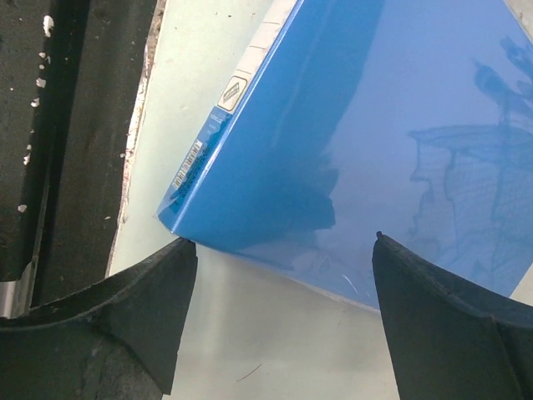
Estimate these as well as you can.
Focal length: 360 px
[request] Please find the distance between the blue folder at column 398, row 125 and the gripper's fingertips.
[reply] Looks like 7.7 cm.
